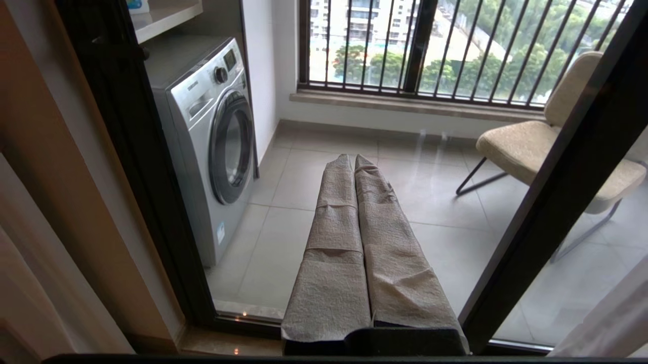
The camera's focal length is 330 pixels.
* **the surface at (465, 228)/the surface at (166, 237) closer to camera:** The surface at (166, 237)
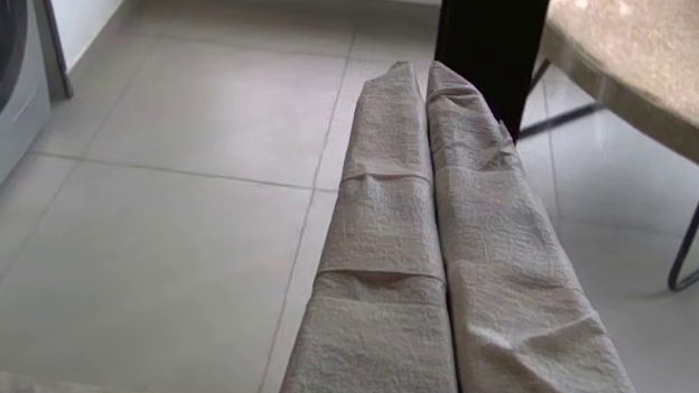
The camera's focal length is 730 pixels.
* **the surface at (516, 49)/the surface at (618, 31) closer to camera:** The surface at (516, 49)
